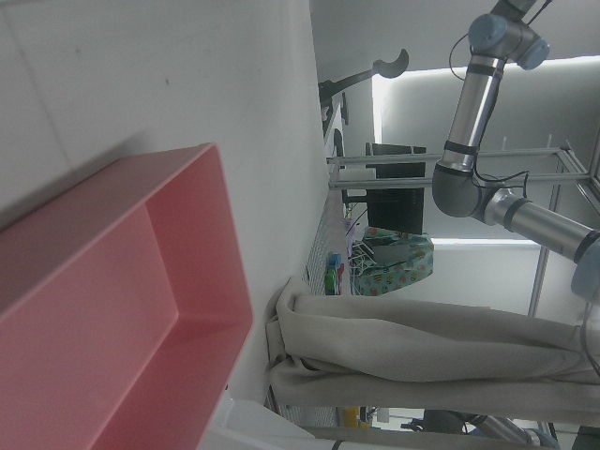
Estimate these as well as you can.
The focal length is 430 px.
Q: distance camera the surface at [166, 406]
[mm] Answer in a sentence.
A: Measured from the camera, the surface at [166, 406] is 435 mm away.
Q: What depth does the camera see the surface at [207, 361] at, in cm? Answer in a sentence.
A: Along the camera's viewing axis, the surface at [207, 361] is 48.3 cm out.
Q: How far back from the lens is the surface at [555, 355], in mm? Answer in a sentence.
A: The range from the camera to the surface at [555, 355] is 854 mm.
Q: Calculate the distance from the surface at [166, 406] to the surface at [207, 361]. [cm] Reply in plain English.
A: Straight-line distance, the surface at [166, 406] to the surface at [207, 361]: 6.4 cm.
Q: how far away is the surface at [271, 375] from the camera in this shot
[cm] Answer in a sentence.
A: The camera sees the surface at [271, 375] at a depth of 90.4 cm.
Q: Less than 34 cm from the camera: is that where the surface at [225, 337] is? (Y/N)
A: N.
